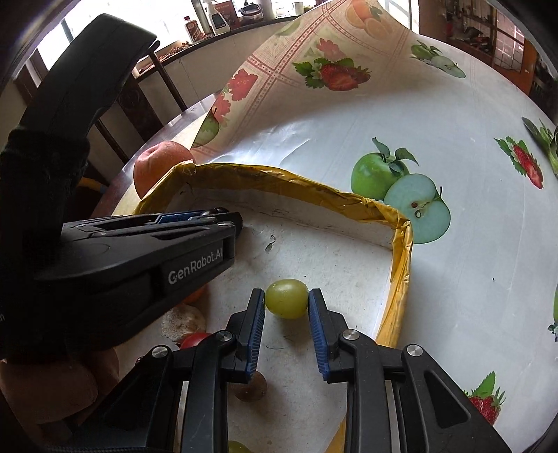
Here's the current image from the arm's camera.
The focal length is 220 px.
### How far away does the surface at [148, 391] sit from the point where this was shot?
1.8 inches

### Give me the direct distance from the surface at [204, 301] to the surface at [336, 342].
4.2 inches

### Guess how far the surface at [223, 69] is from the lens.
31.4 inches

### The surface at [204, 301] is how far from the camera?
5.8 inches

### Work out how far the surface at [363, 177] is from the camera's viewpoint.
6.4 inches

